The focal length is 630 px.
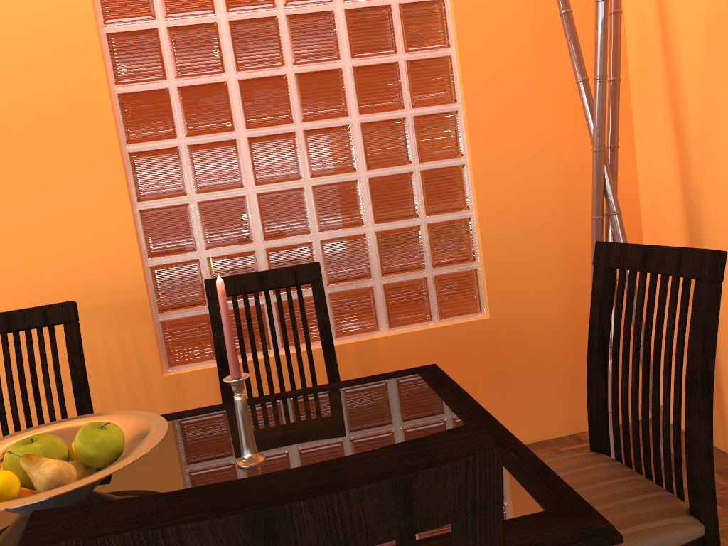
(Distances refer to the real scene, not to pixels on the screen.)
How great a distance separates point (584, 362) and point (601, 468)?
116 centimetres

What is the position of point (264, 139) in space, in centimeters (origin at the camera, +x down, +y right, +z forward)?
(-42, -31, 198)

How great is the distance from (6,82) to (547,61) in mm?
1664

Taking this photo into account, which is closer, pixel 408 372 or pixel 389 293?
pixel 408 372

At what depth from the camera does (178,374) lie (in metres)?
1.99

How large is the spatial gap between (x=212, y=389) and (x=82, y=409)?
0.60m

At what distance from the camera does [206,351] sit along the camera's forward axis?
2.01 m

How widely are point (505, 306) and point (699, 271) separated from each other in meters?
1.22

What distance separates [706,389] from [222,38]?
1.62 m

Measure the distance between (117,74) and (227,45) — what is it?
0.34 metres

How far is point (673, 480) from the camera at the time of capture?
72.2 inches

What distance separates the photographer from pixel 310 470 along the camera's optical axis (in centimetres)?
37

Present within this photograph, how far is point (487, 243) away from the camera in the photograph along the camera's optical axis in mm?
2112

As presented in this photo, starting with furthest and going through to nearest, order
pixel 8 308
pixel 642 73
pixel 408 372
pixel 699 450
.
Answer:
1. pixel 642 73
2. pixel 8 308
3. pixel 408 372
4. pixel 699 450

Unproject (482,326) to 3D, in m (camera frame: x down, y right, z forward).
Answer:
(0.18, 0.40, 2.14)

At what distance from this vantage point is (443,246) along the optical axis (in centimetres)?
211

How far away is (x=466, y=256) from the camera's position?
2.12m

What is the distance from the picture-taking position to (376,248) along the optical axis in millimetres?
2062

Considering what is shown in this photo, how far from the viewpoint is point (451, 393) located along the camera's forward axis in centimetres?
113

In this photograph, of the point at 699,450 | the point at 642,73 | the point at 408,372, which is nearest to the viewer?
the point at 699,450

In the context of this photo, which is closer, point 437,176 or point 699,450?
point 699,450

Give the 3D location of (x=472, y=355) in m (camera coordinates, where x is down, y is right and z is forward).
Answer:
(0.28, 0.37, 2.15)

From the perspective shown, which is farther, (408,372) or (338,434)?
(408,372)
